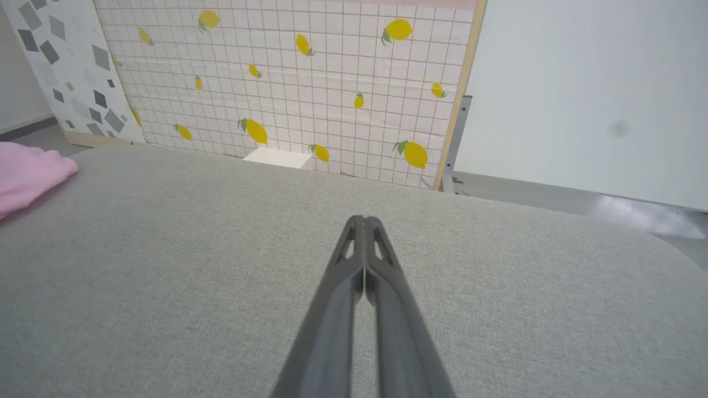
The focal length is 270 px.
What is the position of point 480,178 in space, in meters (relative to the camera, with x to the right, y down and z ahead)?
(0.503, -0.081, 1.081)

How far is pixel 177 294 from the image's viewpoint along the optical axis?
245 millimetres

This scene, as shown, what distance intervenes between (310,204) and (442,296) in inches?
8.04

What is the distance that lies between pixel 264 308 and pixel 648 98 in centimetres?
120.6

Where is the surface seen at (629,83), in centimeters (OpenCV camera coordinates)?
(84.0, -35.1, 79.2)

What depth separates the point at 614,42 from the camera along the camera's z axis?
75.3 centimetres

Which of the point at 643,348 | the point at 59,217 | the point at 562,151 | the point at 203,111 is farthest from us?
the point at 203,111

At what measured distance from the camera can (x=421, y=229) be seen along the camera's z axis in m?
0.339

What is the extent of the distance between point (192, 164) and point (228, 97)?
0.615 meters

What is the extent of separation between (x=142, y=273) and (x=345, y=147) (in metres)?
0.767

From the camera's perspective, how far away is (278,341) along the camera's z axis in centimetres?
21.6

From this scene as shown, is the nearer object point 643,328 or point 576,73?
point 643,328

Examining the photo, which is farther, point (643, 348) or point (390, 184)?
point (390, 184)

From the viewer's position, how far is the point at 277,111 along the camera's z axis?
958 mm

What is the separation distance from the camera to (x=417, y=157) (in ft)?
2.988

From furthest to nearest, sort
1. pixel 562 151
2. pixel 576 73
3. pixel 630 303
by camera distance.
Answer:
pixel 562 151
pixel 576 73
pixel 630 303

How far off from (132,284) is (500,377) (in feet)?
1.066

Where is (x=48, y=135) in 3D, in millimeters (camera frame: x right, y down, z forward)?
(-1672, -347, 1413)

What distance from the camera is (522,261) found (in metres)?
0.301

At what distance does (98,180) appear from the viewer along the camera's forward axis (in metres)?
0.409

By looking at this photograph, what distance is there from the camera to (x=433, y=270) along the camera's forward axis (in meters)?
0.282

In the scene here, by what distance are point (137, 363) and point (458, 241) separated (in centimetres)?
32.0

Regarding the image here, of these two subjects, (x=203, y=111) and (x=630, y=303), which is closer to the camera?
(x=630, y=303)
